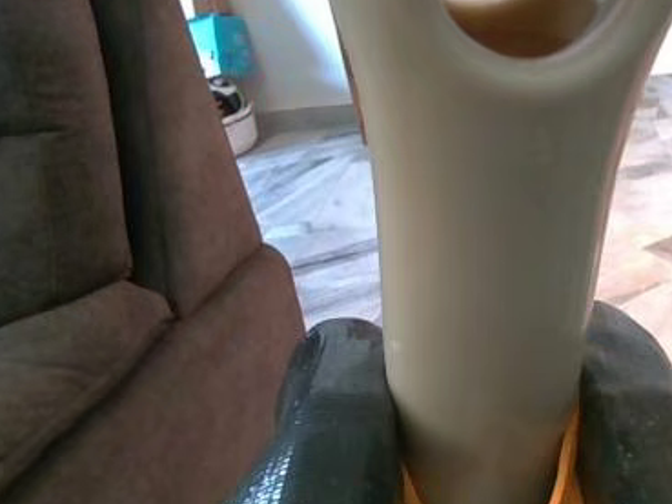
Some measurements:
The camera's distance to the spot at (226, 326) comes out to ninety-two centimetres.
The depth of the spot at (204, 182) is ninety-one centimetres.
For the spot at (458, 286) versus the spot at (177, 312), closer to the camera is the spot at (458, 286).
